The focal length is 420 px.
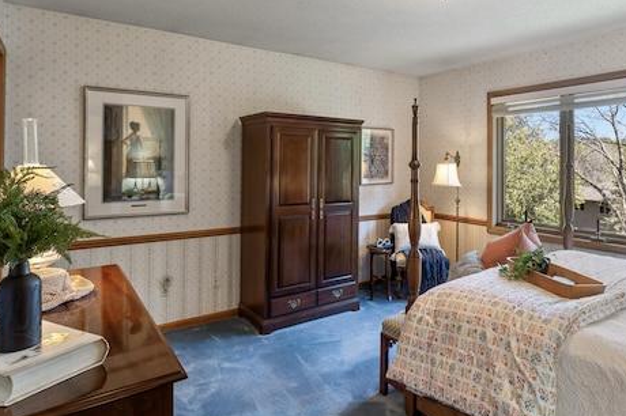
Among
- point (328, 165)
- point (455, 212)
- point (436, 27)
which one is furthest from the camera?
point (455, 212)

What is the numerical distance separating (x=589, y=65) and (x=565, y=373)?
9.54 feet

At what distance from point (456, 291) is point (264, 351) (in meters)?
1.86

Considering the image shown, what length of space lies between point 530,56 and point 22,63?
13.9 feet

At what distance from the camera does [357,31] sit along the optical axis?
11.3ft

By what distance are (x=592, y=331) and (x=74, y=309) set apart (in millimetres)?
2071

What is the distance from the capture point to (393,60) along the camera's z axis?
4344mm

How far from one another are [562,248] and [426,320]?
7.28 feet

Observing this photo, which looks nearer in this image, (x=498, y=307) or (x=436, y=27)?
(x=498, y=307)

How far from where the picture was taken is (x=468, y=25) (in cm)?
316

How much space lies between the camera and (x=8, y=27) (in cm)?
319

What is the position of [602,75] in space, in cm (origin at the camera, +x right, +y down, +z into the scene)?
(243, -111, 323)

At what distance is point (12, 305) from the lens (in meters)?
1.21

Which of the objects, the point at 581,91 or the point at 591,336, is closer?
the point at 591,336

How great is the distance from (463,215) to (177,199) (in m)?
2.96

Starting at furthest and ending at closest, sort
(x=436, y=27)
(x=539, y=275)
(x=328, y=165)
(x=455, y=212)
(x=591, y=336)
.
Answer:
(x=455, y=212)
(x=328, y=165)
(x=436, y=27)
(x=539, y=275)
(x=591, y=336)

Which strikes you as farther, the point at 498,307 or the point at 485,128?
the point at 485,128

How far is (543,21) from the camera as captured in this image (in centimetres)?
297

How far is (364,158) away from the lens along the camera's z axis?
4.84m

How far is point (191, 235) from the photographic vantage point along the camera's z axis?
3.96 meters

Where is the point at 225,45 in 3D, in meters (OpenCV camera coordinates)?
(-0.80, -1.52, 3.96)

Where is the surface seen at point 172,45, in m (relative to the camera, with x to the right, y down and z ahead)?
(-1.20, -1.41, 3.72)

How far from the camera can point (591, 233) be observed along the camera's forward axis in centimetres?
352
